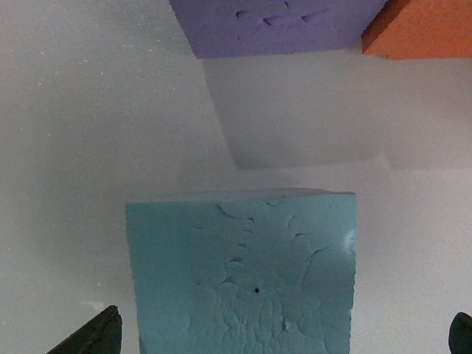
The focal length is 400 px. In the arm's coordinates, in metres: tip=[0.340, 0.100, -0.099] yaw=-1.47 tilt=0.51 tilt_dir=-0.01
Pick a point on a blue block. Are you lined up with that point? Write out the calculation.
Blue block: at (244, 275)
Spot straight below the gripper: (279, 316)
Offset right in the image ≈ -0.010 m
Offset up in the image ≈ 0.012 m
Image right, in the arm's axes = (cos(yaw), sin(yaw)) = (cos(-1.47), sin(-1.47)) = (0.101, -0.995)
Image up, in the arm's axes = (-sin(yaw), cos(yaw)) = (0.995, 0.101)
Move = offset right × image right + offset up × image up = -0.010 × (0.101, -0.995) + 0.012 × (0.995, 0.101) = (0.011, 0.011) m
Goal = tip + move = (0.340, 0.100) + (0.011, 0.011) = (0.351, 0.111) m
Distance to move = √(0.011² + 0.011²) = 0.016 m
Lined up (within 0.02 m)? 0.016 < 0.02, so yes
